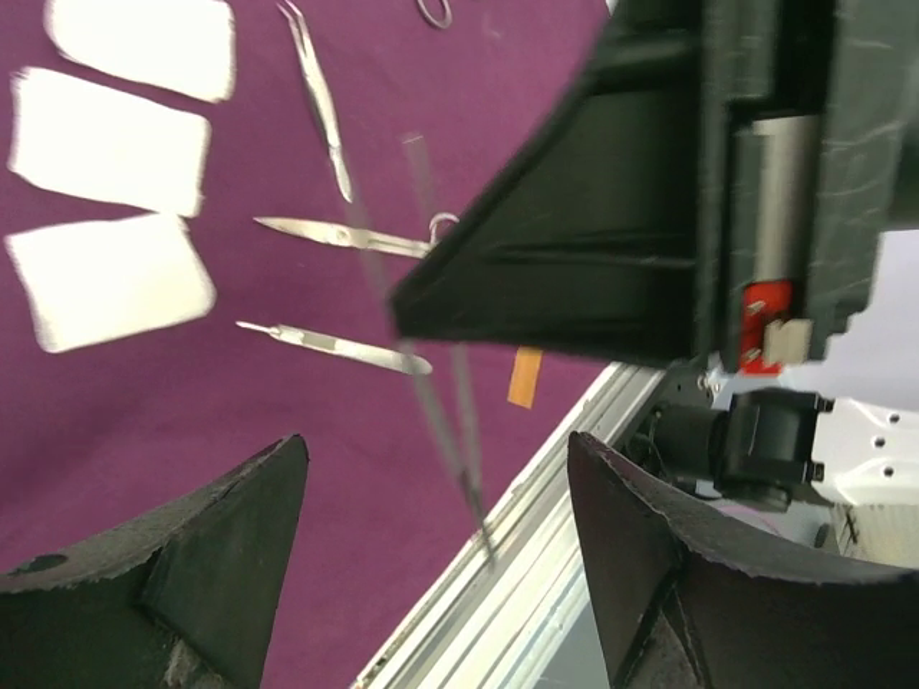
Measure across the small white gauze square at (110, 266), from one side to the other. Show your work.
True size: about 4.9 cm
Opposite edges: (99, 222), (127, 334)
Size in the image = sqrt((127 - 99)^2 + (334 - 222)^2) = 115 px
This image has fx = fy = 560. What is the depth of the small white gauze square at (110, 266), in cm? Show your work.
Distance from the camera = focal length * true size / size in the image = 560 * 4.9 / 115 = 23.9 cm
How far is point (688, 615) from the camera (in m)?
0.073
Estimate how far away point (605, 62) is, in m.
0.103
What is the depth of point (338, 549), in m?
0.307
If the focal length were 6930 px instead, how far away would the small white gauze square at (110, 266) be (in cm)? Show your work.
Distance from the camera = focal length * true size / size in the image = 6930 * 4.9 / 115 = 295.3 cm
